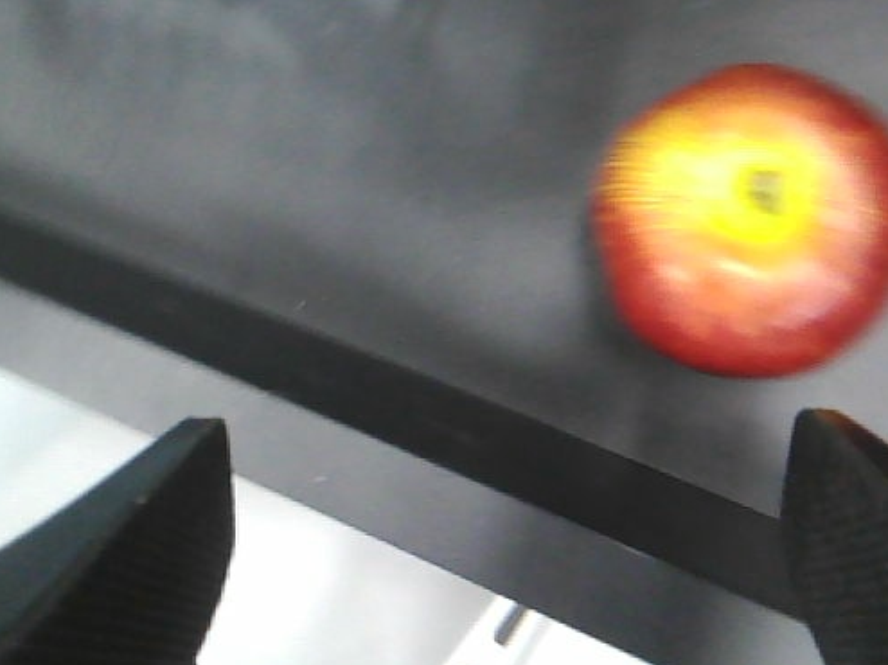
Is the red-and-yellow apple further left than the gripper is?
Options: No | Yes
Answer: No
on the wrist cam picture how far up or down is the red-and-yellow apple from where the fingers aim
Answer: up by 0.8 cm
